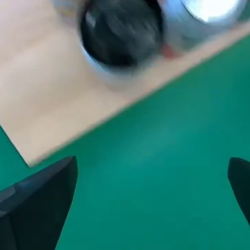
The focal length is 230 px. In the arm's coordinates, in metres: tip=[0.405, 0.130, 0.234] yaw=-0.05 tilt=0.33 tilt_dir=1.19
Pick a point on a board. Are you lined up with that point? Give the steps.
Board: pixel (13, 76)
Where the gripper would land: (123, 133)
Error right in the picture: about -0.141 m
Error up in the picture: about 0.076 m
Picture right, in the arm's axes = (cos(yaw), sin(yaw)) = (cos(-0.05), sin(-0.05)) = (0.999, -0.050)
Picture up, in the arm's axes = (-sin(yaw), cos(yaw)) = (0.050, 0.999)
Move = error right * picture right + error up * picture up = -0.141 * (0.999, -0.050) + 0.076 * (0.050, 0.999) = (-0.137, 0.083) m
New position = tip + move = (0.405, 0.130) + (-0.137, 0.083) = (0.268, 0.213) m
Distance to move = sqrt((-0.137)^2 + 0.083^2) = 0.160 m
Lined up (within 0.02 m)? 0.160 >= 0.02, so no
